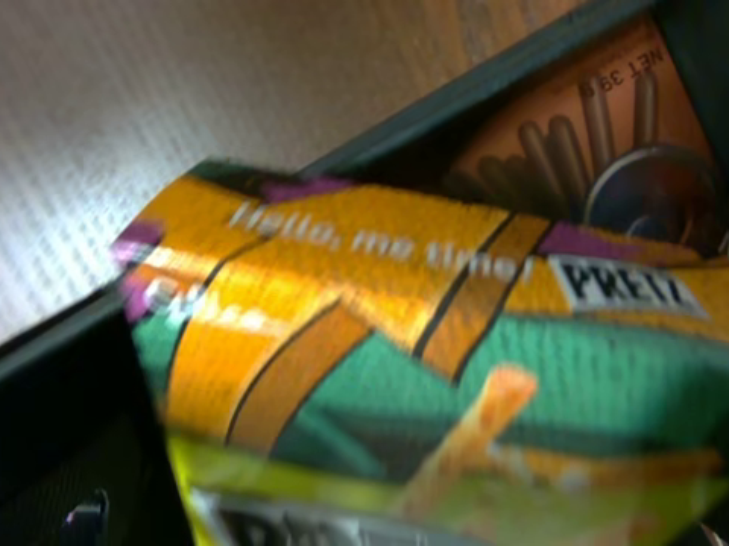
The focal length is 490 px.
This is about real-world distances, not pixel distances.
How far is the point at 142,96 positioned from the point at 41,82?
3.3cm

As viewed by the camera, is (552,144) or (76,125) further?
(76,125)

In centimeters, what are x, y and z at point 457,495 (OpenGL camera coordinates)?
(1.2, -2.8, -6.1)

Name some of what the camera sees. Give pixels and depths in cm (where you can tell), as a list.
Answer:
- box wall (26,410)
- green-and-orange Pretz packet (467,349): 5.5 cm
- brown snack box (588,137): 10.1 cm

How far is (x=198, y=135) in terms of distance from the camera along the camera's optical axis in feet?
0.521

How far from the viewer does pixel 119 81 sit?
0.156 m

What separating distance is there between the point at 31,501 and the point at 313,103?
0.124 metres

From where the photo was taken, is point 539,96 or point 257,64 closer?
point 539,96

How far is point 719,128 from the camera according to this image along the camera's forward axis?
97mm

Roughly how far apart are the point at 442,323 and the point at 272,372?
21mm

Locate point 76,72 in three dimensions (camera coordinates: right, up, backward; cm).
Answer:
(-9.2, 6.4, -15.6)

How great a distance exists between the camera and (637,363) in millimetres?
54

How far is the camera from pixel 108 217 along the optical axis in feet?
0.555

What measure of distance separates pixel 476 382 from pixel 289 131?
12.1 centimetres

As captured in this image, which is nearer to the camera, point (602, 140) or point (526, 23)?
point (602, 140)

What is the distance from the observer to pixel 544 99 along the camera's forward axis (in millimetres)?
101

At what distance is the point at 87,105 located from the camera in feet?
0.522

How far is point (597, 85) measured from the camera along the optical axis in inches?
3.89
